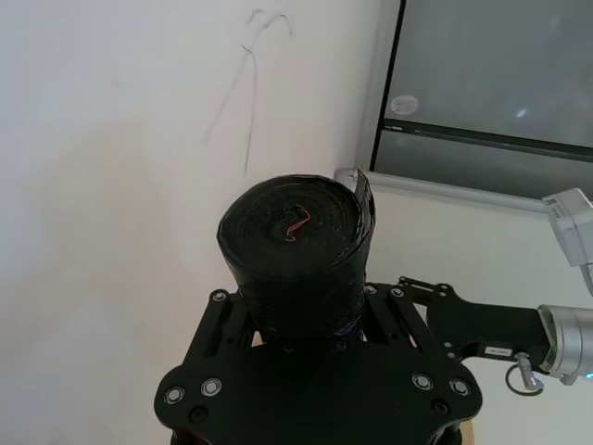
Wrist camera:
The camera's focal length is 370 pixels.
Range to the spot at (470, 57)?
1.150 m
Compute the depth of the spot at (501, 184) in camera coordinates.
1.301 m
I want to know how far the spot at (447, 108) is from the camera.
1.236 m
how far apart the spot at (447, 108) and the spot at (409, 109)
0.128 m
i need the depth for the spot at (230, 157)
0.296 m
